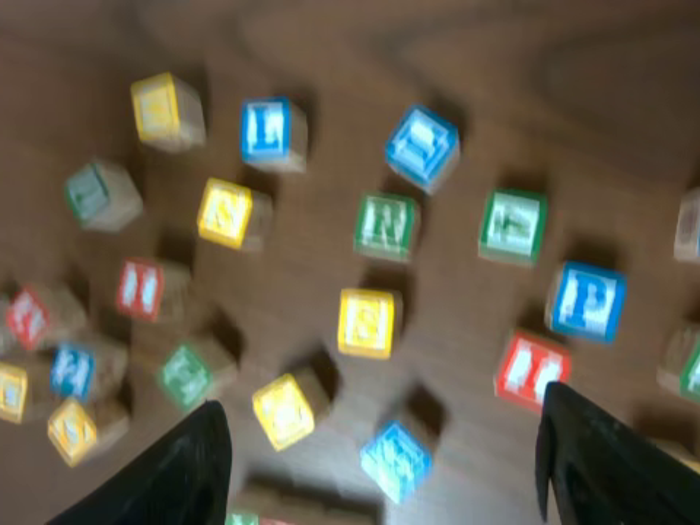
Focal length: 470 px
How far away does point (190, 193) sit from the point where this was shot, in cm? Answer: approximately 32.5 cm
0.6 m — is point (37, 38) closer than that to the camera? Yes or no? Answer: yes
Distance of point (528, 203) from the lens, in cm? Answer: approximately 23.6 cm
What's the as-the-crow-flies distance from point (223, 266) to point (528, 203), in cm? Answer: approximately 19.4 cm
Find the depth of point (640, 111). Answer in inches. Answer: approximately 9.8 in
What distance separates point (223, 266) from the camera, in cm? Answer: approximately 31.6 cm
